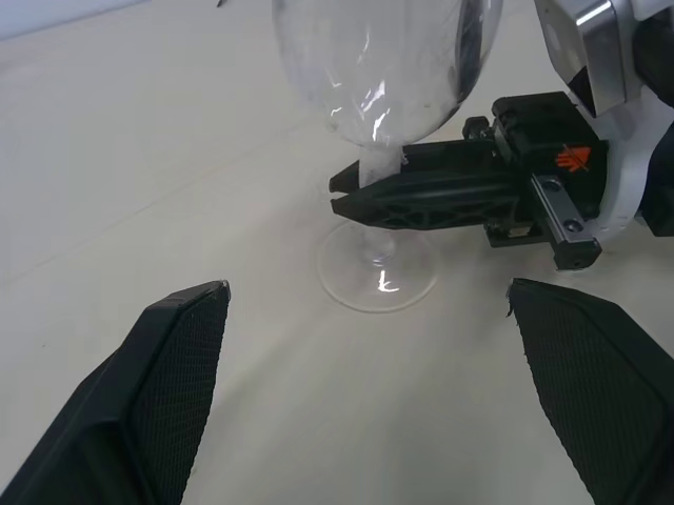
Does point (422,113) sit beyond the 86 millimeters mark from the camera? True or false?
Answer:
True
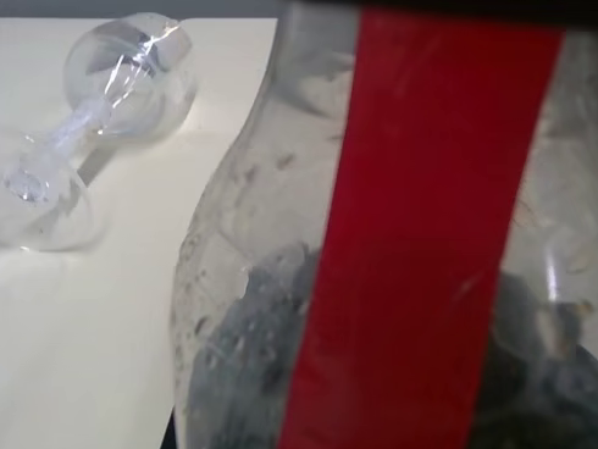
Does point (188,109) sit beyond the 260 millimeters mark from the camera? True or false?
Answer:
True
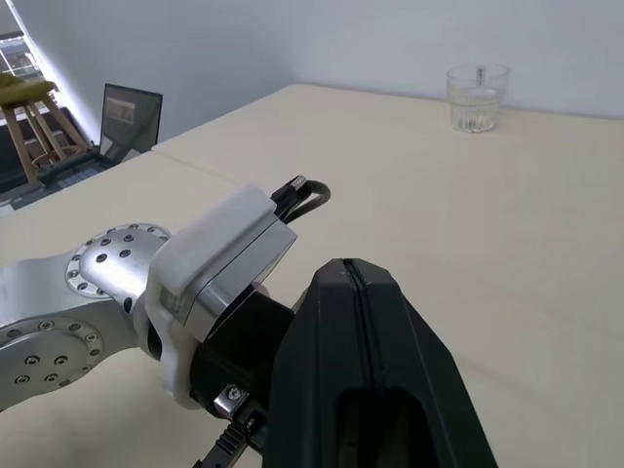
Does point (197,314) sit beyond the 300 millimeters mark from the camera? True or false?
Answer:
False
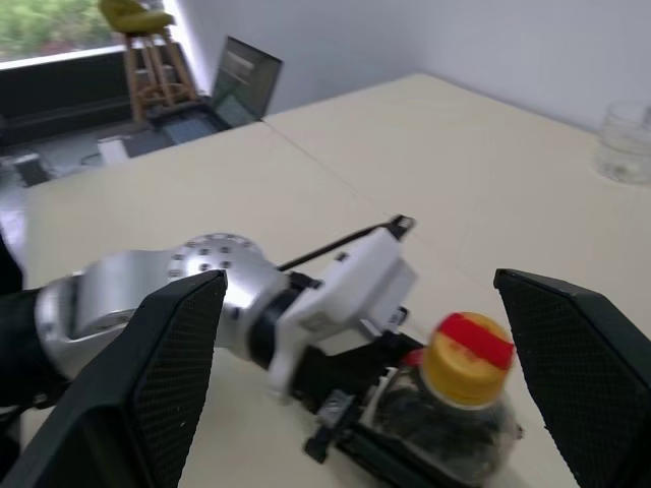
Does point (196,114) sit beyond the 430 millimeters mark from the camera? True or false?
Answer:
True
